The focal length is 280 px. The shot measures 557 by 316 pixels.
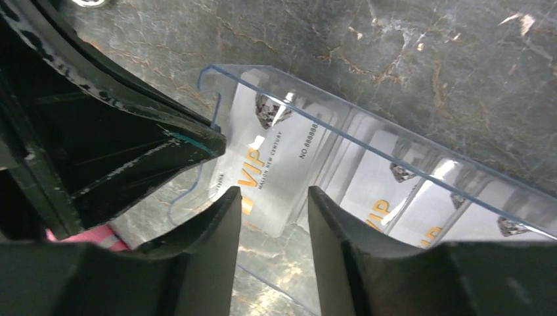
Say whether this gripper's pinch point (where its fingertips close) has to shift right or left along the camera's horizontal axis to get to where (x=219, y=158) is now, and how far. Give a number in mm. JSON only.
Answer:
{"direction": "left", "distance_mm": 35}

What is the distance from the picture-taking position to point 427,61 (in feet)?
0.47

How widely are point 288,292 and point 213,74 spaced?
0.582ft

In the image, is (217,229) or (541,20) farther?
(541,20)

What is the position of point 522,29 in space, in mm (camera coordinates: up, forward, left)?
(58, 127, -110)

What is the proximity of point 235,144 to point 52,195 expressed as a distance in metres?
0.09

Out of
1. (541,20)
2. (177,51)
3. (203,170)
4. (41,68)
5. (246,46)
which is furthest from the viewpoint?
(203,170)

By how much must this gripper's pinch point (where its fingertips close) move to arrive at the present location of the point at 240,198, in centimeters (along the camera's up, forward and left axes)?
(-0.2, -0.8, 1.7)

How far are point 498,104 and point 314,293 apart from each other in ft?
0.57

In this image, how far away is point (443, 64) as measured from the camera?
0.14 metres

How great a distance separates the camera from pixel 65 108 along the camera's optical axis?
0.300ft

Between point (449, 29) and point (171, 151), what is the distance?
147 mm

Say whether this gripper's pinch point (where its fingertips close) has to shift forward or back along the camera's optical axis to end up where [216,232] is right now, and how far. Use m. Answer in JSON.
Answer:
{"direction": "back", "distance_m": 0.061}

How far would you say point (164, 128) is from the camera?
0.13 m

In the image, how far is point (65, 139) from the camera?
10.0 centimetres

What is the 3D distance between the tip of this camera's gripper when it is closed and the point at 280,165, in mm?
16

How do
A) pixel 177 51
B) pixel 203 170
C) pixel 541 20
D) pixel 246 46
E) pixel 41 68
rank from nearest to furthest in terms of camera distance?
pixel 41 68, pixel 541 20, pixel 246 46, pixel 177 51, pixel 203 170

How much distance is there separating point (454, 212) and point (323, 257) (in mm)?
100

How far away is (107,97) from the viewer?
0.09m

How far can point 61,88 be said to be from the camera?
0.09m

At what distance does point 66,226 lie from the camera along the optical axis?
11.0cm

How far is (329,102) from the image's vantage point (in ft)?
0.49

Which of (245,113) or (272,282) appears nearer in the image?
(245,113)

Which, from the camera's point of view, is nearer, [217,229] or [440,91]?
[217,229]

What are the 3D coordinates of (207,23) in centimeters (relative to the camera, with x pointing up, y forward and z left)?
(8.9, 18.5, 4.5)

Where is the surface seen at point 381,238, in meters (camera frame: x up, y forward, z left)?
(-0.022, 0.080, -0.029)

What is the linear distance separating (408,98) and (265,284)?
18.0 cm
